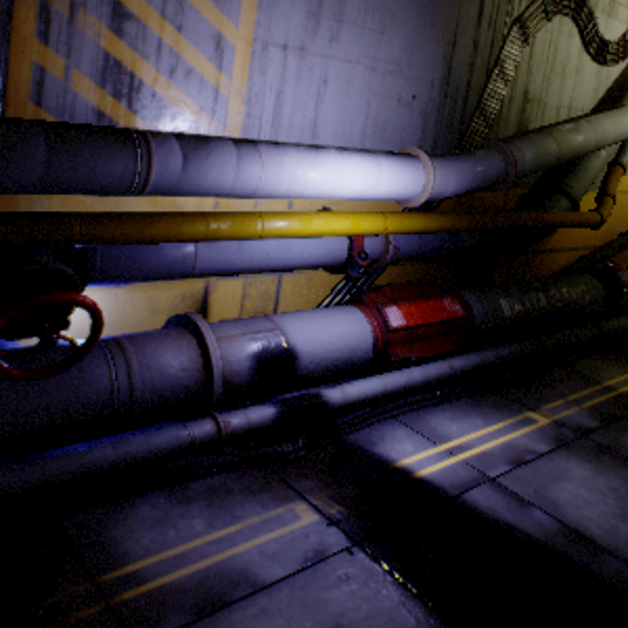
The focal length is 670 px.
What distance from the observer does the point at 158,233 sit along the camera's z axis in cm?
524

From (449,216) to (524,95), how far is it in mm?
3157

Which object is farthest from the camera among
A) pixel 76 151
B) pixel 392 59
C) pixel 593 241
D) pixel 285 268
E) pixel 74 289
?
pixel 593 241

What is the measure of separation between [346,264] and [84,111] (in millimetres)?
2874

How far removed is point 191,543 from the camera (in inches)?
185

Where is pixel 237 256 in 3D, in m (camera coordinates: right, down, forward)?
(-0.67, -0.55, 6.17)

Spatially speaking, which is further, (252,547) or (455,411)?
(455,411)

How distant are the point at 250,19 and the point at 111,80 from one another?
57.4 inches

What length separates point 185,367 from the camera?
5.66 meters

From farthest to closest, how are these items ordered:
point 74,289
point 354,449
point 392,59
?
point 392,59 > point 354,449 > point 74,289

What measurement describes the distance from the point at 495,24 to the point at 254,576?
23.4 ft

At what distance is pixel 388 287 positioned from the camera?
7.51 meters

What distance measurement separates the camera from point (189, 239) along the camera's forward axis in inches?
215

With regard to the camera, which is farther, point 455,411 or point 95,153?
point 455,411

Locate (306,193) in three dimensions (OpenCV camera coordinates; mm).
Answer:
(-58, -1071, 5863)

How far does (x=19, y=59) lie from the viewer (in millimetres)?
5226

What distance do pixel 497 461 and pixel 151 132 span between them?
3971mm

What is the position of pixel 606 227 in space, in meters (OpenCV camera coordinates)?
(5.44, -1.59, 11.83)

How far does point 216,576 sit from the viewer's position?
4437 millimetres

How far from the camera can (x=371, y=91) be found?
24.2 ft

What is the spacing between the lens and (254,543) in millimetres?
4744

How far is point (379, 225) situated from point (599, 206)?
16.1ft

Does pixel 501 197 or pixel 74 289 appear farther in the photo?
pixel 501 197
